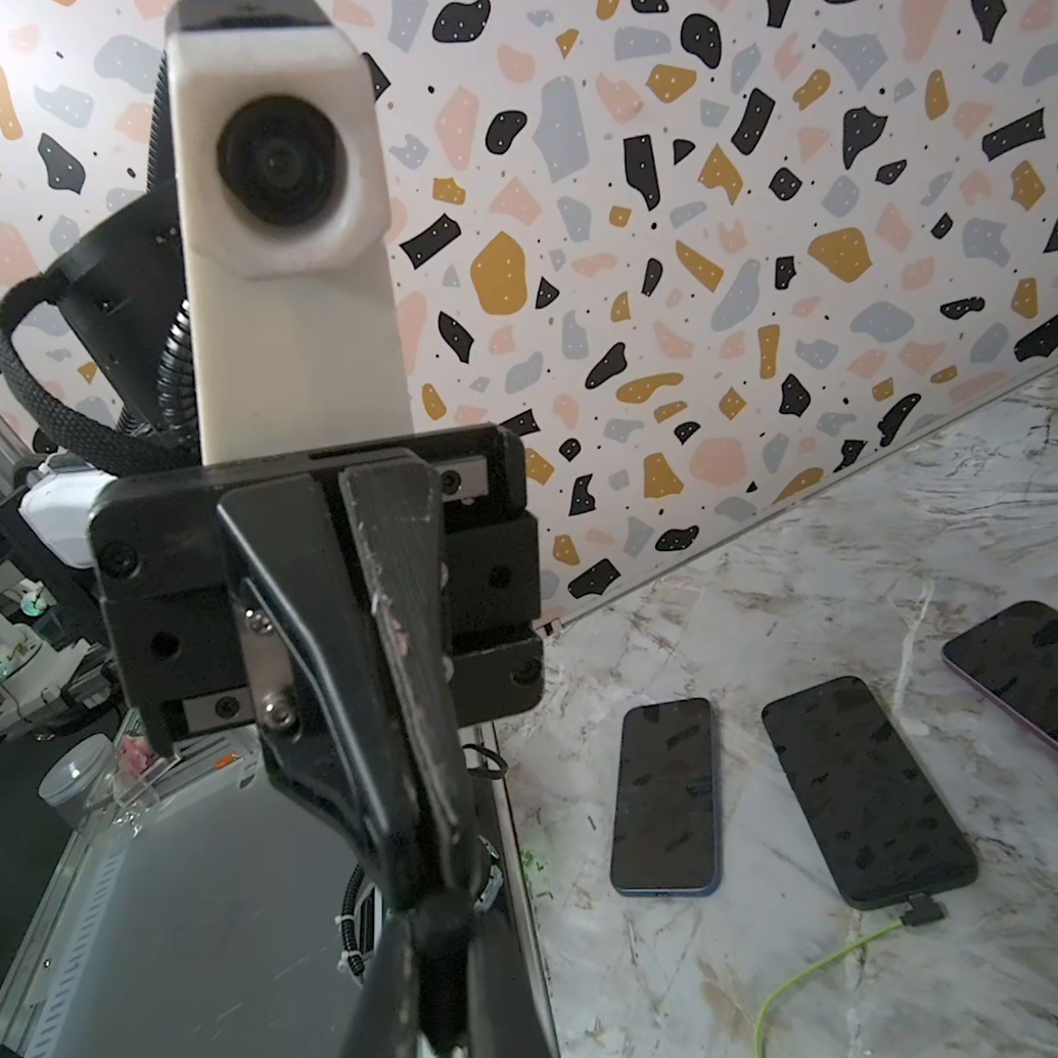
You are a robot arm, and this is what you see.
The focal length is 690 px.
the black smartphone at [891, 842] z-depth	40 cm
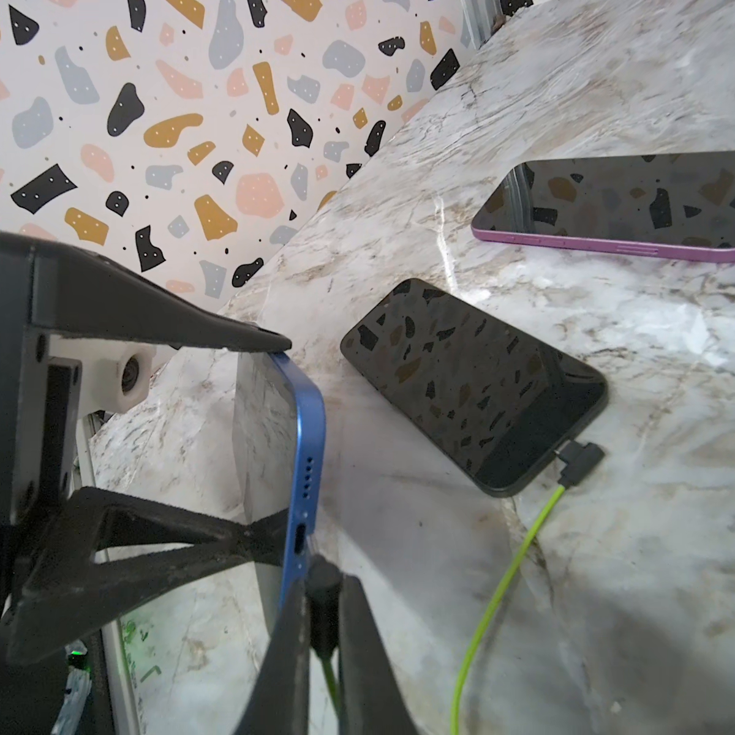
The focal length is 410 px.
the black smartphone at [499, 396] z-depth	20 cm
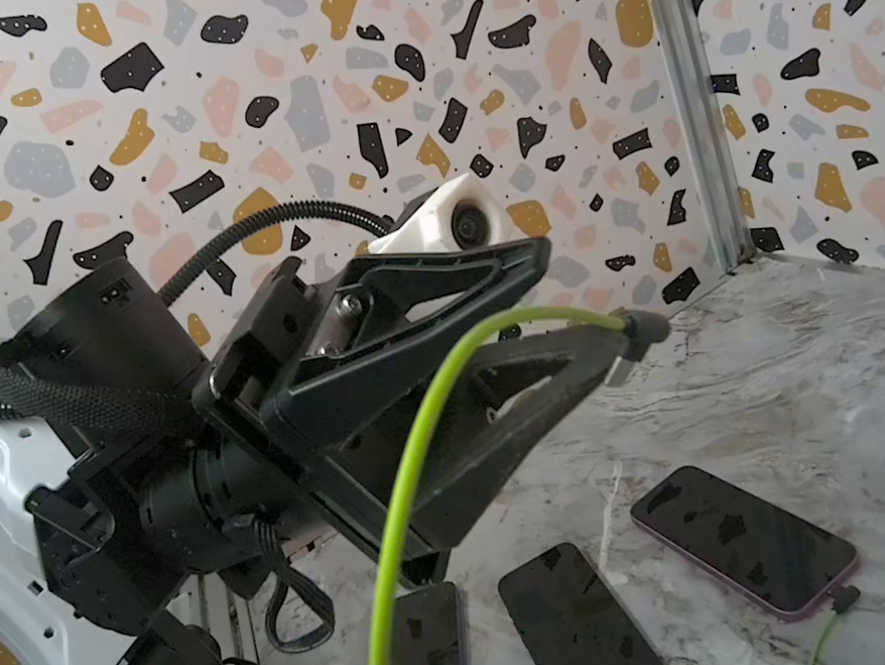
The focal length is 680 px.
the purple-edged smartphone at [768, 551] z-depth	46 cm
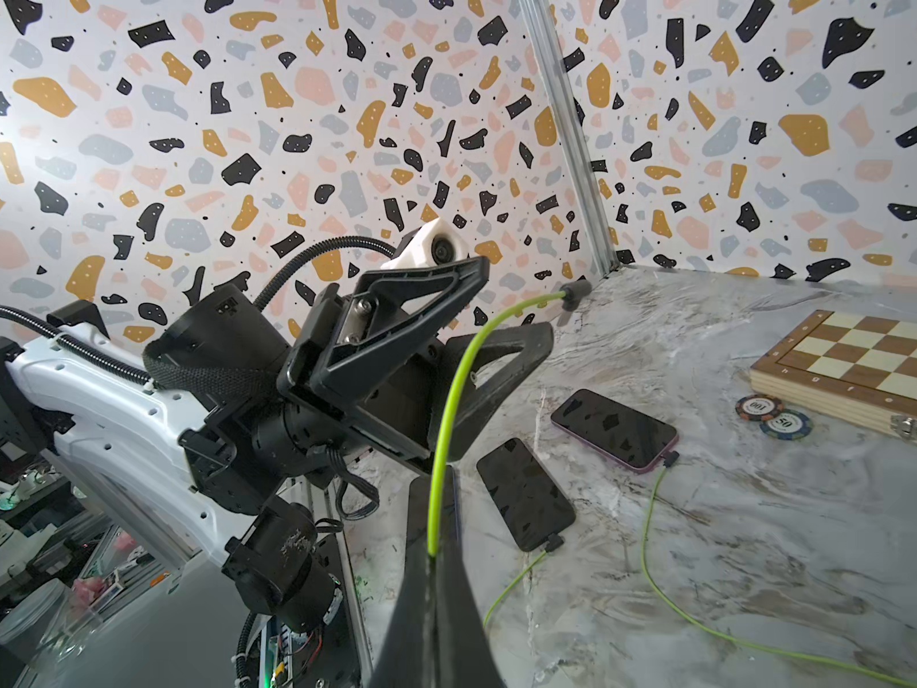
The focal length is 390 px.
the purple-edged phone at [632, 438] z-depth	45 cm
